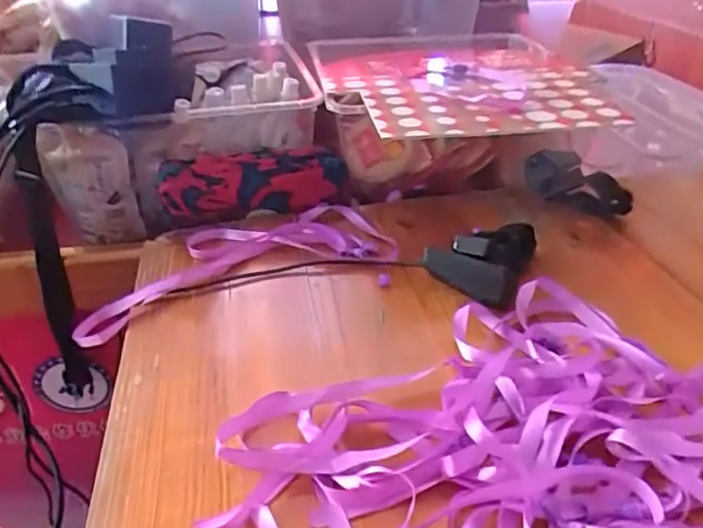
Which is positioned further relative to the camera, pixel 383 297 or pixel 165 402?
pixel 383 297

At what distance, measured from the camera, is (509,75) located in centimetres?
62.6

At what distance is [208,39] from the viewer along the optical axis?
0.659 metres

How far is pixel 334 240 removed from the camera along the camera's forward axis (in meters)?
0.512

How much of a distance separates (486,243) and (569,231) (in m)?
0.150

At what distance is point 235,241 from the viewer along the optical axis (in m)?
0.534

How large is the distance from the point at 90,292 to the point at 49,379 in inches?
5.56

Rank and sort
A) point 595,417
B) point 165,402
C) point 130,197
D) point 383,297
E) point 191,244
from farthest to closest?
point 130,197
point 191,244
point 383,297
point 165,402
point 595,417

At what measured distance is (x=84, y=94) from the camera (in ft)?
1.704

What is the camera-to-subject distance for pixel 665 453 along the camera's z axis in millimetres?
309

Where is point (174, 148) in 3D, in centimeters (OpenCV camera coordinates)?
(-18.1, -11.8, 59.2)

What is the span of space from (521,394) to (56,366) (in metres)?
0.539

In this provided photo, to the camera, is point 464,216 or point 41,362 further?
point 41,362

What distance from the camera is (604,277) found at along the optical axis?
0.483 m

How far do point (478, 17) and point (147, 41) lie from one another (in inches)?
25.03

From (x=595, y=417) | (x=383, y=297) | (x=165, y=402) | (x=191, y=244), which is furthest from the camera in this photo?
(x=191, y=244)

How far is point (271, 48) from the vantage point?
2.586ft

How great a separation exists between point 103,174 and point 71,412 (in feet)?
1.014

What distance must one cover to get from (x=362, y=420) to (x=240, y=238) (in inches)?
9.94

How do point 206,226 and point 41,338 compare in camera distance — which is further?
point 41,338

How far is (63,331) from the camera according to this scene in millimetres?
611

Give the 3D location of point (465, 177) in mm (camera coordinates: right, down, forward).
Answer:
(126, -95, 637)

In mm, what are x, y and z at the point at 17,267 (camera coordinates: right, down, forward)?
(-339, 3, 588)
